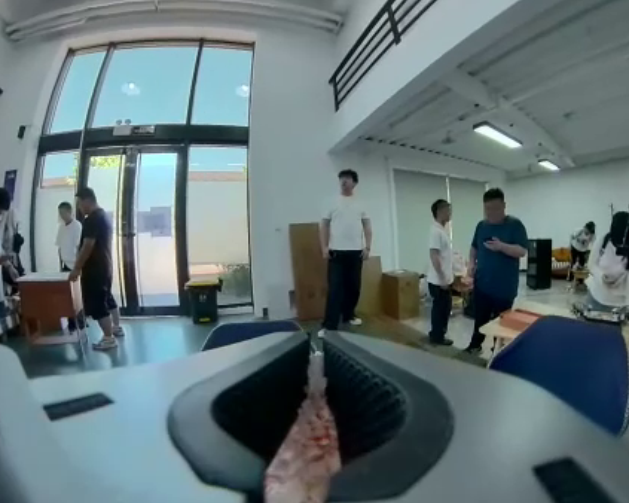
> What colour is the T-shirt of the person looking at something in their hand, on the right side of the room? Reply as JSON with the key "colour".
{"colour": "blue"}
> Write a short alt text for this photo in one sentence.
Several people stand around a bright, high-ceilinged room with tall windows, seen from above a gripper.
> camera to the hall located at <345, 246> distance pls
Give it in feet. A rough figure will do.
Approximately 8 feet.
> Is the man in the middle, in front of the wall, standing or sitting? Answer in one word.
Standing
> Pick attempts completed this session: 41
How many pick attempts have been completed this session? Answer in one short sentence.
41 pick attempts have been completed this session.
